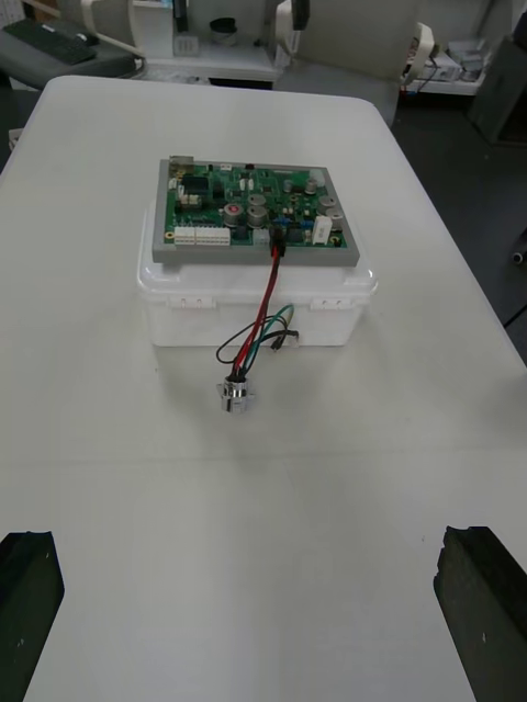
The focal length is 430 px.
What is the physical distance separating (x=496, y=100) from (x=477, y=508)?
2803mm

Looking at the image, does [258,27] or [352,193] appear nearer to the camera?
[352,193]

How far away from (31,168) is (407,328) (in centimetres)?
65.0

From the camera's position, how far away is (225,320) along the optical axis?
0.462 m

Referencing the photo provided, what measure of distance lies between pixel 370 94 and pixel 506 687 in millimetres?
1909

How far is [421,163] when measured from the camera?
7.383ft

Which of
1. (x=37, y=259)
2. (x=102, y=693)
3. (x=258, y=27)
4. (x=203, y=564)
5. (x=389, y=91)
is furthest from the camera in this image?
(x=258, y=27)

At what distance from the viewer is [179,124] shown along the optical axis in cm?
86.5

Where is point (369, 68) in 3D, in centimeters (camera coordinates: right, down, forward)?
(44.0, -113.0, 171.1)

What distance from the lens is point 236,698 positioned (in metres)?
0.308

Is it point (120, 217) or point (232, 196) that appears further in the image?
point (120, 217)

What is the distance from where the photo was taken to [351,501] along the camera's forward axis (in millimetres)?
411

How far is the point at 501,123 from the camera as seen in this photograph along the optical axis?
242.2cm

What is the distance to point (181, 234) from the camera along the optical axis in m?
0.390

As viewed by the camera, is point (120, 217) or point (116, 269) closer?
point (116, 269)

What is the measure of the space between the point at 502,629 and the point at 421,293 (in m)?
0.588

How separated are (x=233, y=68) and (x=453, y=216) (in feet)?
4.333

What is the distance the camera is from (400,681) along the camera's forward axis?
1.067ft

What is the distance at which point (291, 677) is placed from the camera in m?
0.319

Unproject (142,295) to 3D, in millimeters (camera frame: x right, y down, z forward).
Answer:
(-117, -54, 428)

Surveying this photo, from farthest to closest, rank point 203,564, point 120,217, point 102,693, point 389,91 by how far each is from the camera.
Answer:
point 389,91
point 120,217
point 203,564
point 102,693

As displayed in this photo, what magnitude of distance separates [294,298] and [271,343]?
3.34 inches

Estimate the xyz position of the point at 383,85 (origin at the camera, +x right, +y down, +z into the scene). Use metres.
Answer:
(0.500, -1.071, 1.722)
